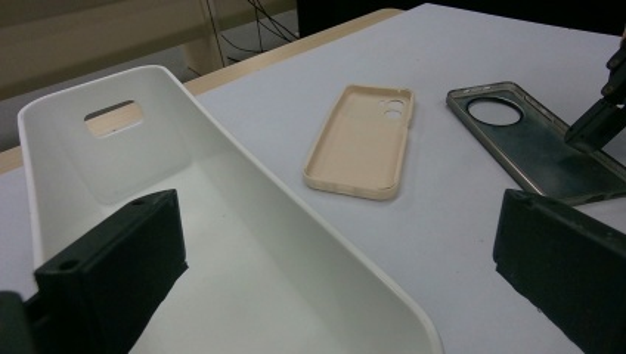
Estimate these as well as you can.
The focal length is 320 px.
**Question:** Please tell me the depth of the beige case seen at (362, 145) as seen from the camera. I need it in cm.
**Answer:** About 31.2 centimetres

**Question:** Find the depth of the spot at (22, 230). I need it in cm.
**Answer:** About 25.7 centimetres

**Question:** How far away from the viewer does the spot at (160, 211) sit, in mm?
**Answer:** About 76 millimetres

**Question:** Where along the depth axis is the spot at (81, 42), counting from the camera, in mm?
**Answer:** About 1291 millimetres

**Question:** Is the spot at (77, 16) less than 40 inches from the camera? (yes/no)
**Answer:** No

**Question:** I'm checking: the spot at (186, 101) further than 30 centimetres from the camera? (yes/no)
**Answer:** No

